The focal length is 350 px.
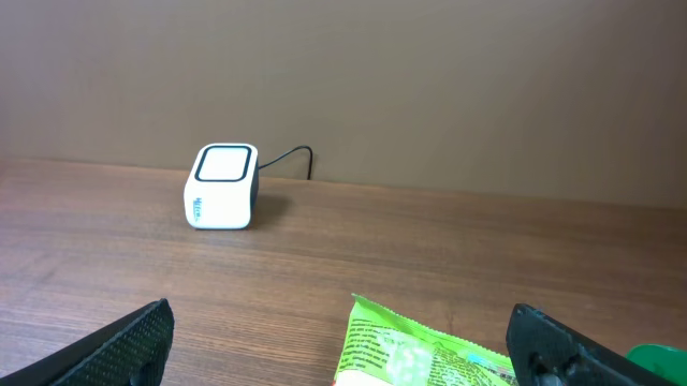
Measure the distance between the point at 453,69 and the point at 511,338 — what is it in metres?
0.517

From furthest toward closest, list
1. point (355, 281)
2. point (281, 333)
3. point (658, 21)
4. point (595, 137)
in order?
point (595, 137), point (658, 21), point (355, 281), point (281, 333)

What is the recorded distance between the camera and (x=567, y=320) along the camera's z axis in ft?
1.140

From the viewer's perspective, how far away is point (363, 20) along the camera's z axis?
0.525 m

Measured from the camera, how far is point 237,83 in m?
0.594

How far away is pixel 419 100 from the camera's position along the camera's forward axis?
1.855 ft

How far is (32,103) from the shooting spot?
2.183 ft

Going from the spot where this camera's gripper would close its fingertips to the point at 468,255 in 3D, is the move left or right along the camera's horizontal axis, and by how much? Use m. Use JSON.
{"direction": "right", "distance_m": 0.164}

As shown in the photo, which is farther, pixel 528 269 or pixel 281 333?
pixel 528 269

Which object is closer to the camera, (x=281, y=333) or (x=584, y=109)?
(x=281, y=333)

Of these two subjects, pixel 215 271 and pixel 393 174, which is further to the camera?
pixel 393 174

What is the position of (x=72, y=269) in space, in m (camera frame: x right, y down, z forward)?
(-0.309, 0.090, 0.398)

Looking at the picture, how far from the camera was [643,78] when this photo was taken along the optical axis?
50.8cm

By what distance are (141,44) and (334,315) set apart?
0.556 metres

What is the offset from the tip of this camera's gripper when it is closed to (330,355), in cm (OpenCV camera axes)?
(-0.9, 10.8, 20.9)

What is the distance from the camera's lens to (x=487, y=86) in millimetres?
542

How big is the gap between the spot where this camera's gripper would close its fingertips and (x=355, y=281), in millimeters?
306

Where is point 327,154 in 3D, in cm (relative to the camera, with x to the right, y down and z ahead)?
(-2.2, -6.7, 63.0)

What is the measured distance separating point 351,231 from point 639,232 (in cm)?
42.4

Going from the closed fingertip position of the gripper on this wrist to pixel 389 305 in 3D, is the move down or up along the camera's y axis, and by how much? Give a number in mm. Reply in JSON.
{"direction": "down", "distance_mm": 82}

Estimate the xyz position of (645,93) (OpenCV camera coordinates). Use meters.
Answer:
(0.459, -0.148, 0.517)

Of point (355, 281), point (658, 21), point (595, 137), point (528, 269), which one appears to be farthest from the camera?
point (595, 137)

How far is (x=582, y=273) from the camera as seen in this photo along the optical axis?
41.4 centimetres

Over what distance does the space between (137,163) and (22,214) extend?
218mm

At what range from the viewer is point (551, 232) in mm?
500

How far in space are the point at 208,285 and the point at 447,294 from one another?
0.853ft

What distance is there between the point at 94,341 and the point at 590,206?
692 millimetres
